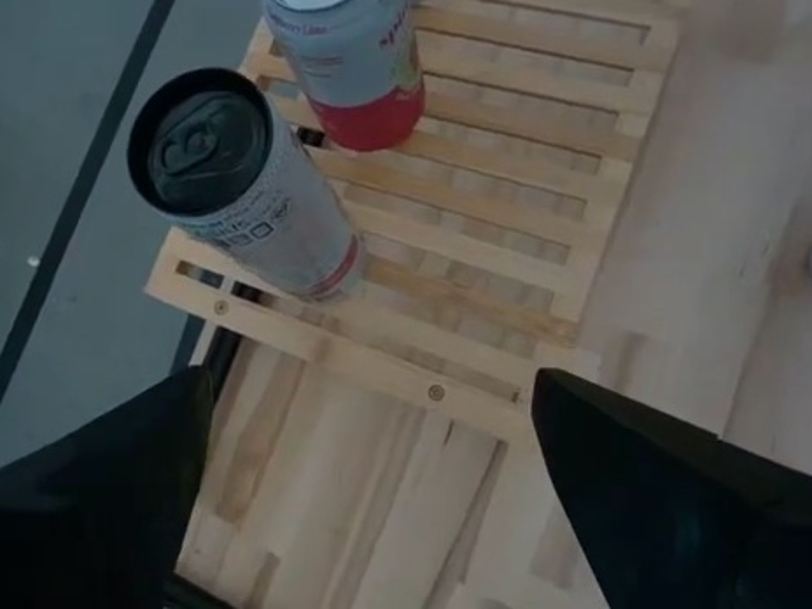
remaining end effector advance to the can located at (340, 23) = 6.5in
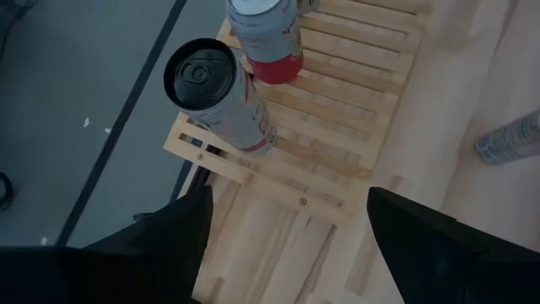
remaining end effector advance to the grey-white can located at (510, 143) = 9.6in
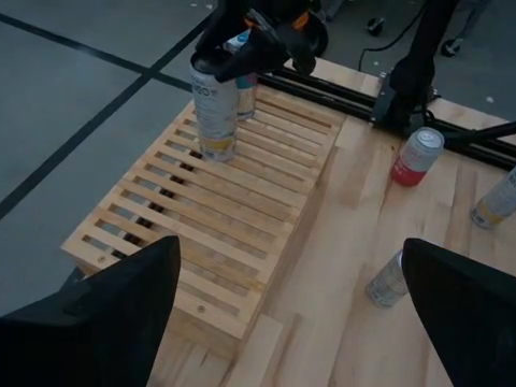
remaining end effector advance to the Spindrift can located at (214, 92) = 14.0in
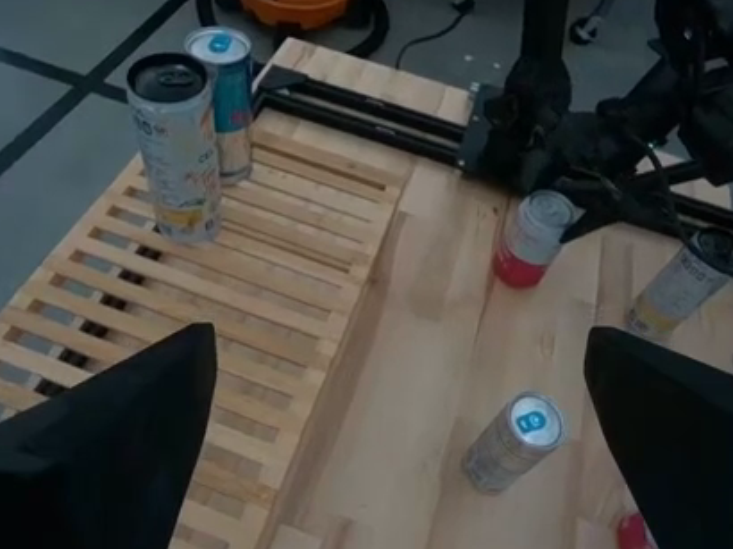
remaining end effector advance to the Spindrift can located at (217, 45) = 15.8in
